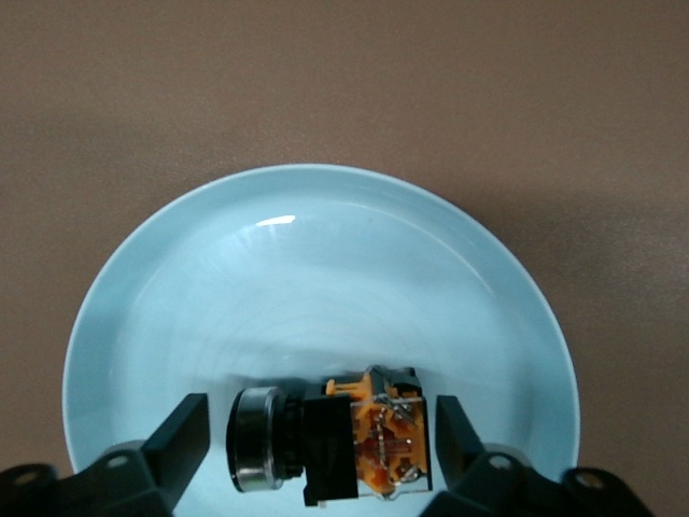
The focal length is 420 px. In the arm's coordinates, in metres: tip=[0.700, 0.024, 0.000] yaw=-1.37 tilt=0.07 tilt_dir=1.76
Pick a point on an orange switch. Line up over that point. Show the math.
Orange switch: at (345, 444)
Spot straight below the gripper: (321, 420)
Error right in the picture ≈ 0.011 m
Error up in the picture ≈ 0.005 m, after correcting for the viewing angle (in raw pixels, the point is below the landing spot)
Picture right, in the arm's axes = (cos(yaw), sin(yaw)) = (cos(-1.37), sin(-1.37)) = (0.199, -0.980)
Picture up, in the arm's axes = (-sin(yaw), cos(yaw)) = (0.980, 0.199)
Move = error right · picture right + error up · picture up = 0.011 · (0.199, -0.980) + 0.005 · (0.980, 0.199) = (0.007, -0.010) m
New position = tip + move = (0.700, 0.024) + (0.007, -0.010) = (0.707, 0.014) m
Distance to move = √(0.007² + (-0.010)²) = 0.012 m
Lined up before the move (within 0.02 m)? 0.012 < 0.02, so yes
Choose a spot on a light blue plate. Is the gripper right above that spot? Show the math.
Light blue plate: at (324, 280)
Spot straight below the gripper: (321, 420)
Error right in the picture ≈ 0.003 m
Error up in the picture ≈ 0.056 m
Picture right, in the arm's axes = (cos(yaw), sin(yaw)) = (cos(-1.37), sin(-1.37)) = (0.199, -0.980)
Picture up, in the arm's axes = (-sin(yaw), cos(yaw)) = (0.980, 0.199)
Move = error right · picture right + error up · picture up = 0.003 · (0.199, -0.980) + 0.056 · (0.980, 0.199) = (0.055, 0.008) m
New position = tip + move = (0.700, 0.024) + (0.055, 0.008) = (0.755, 0.032) m
Distance to move = √(0.055² + 0.008²) = 0.056 m
Lined up (within 0.02 m)? 0.056 ≥ 0.02, so no
